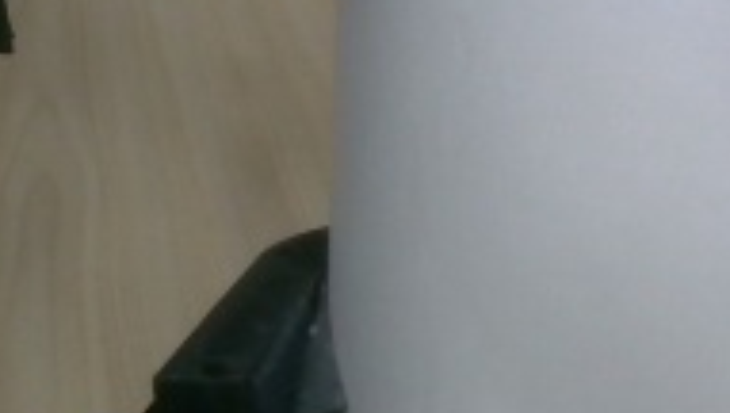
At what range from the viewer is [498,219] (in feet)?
0.206

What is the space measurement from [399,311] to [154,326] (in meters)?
0.165

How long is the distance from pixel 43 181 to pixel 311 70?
108 millimetres

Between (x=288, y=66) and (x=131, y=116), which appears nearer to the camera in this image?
(x=131, y=116)

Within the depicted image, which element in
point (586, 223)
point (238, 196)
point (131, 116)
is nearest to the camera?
point (586, 223)

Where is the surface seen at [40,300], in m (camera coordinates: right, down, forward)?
(-0.080, 0.024, 0.229)

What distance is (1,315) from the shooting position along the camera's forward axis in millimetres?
224

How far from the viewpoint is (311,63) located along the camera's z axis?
339 mm

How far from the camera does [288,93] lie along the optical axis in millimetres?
319

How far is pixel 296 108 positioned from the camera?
1.020ft

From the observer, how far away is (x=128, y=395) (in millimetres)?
203

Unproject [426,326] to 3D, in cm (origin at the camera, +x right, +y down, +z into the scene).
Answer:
(0.5, 0.9, 6.4)

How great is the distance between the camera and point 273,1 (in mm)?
386

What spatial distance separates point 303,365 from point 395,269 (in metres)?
0.014

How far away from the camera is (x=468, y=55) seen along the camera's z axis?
0.220ft

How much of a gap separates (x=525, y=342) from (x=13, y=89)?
0.952 feet

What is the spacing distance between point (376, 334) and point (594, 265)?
0.019 metres

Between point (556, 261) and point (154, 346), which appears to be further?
point (154, 346)

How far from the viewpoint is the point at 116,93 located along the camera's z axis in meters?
0.314

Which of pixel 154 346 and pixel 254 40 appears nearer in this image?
pixel 154 346

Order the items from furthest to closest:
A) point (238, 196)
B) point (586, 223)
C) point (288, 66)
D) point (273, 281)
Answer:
point (288, 66)
point (238, 196)
point (273, 281)
point (586, 223)

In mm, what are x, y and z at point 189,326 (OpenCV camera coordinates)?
(-43, 30, 221)

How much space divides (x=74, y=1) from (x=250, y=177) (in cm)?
14.9
